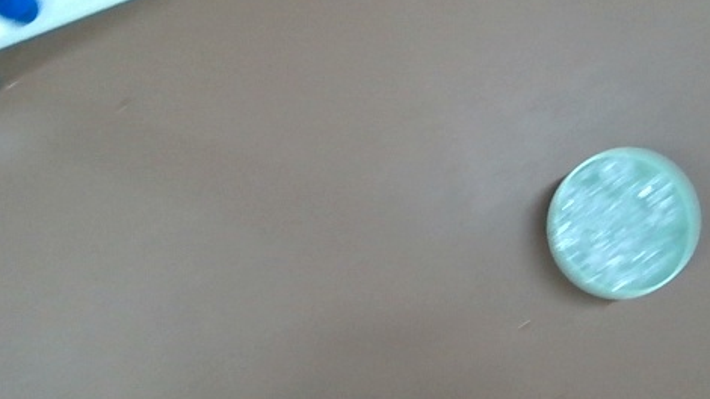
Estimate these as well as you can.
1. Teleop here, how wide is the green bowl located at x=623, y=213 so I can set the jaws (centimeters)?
14.7 cm
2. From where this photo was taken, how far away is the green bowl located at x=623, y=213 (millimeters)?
550 mm
